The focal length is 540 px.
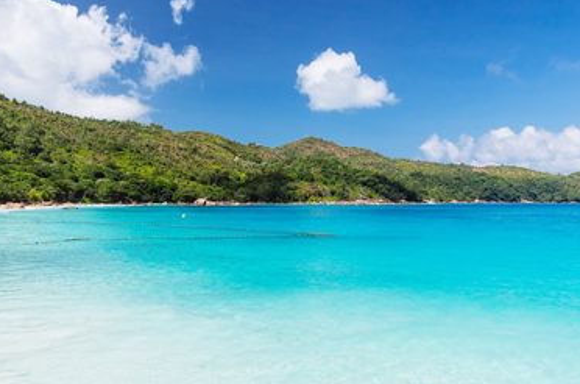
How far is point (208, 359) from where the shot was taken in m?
11.7

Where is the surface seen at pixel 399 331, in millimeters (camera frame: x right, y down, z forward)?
(3125, 4161, 15508)

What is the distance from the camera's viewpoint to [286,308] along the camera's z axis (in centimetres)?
1834

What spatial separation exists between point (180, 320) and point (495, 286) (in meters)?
15.8

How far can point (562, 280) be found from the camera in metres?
27.8

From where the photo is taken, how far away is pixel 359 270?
29609 millimetres

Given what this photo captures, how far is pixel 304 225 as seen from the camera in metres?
74.1

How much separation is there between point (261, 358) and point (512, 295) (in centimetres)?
1431

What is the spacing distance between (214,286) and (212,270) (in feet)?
17.0

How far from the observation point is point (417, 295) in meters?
21.9

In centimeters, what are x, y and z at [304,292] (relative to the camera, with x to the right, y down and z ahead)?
(51, 427, 2177)

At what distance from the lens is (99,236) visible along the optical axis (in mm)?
47069

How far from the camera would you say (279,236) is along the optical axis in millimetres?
54187

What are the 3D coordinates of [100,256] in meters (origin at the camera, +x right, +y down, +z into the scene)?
(-11.54, 4.08, 31.40)

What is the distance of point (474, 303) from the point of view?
2040 cm
